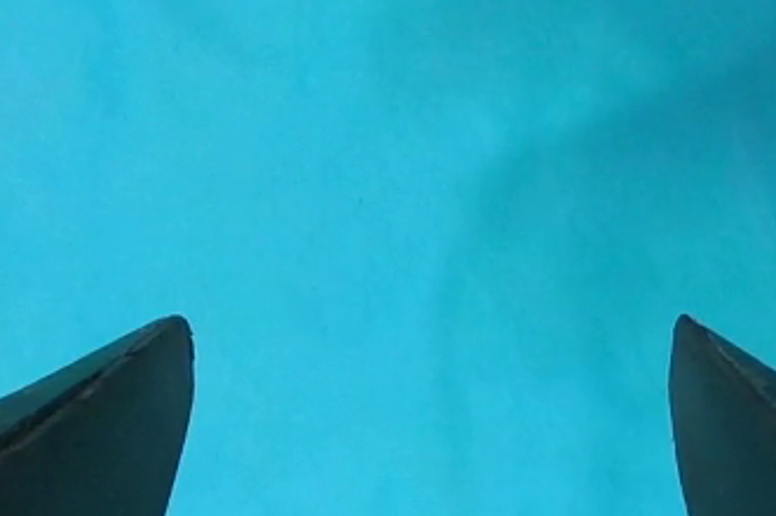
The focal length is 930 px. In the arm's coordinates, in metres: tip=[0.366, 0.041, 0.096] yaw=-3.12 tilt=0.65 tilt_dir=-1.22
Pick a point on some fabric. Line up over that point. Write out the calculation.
Fabric: at (355, 22)
Where the gripper would land: (519, 223)
Gap right in the image: about -0.040 m
Gap up in the image: about 0.048 m
Image right, in the arm's axes = (cos(yaw), sin(yaw)) = (cos(-3.12), sin(-3.12)) = (-1.000, -0.022)
Image up, in the arm's axes = (-sin(yaw), cos(yaw)) = (0.022, -1.000)
Move = gap right * image right + gap up * image up = -0.040 * (-1.000, -0.022) + 0.048 * (0.022, -1.000) = (0.041, -0.047) m
Goal = tip + move = (0.366, 0.041) + (0.041, -0.047) = (0.407, -0.006) m
Distance to move = sqrt(0.041^2 + (-0.047)^2) = 0.062 m
Lined up already (within 0.02 m)? 0.062 >= 0.02, so no
